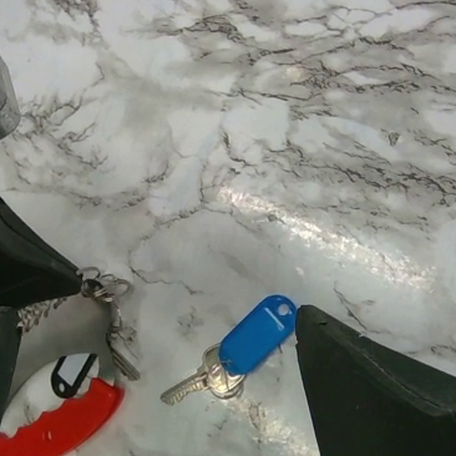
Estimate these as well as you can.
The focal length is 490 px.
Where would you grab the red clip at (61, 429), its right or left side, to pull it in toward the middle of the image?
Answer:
right
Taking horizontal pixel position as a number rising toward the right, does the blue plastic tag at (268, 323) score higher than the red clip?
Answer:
yes
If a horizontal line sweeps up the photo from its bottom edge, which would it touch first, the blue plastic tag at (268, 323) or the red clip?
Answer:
the red clip
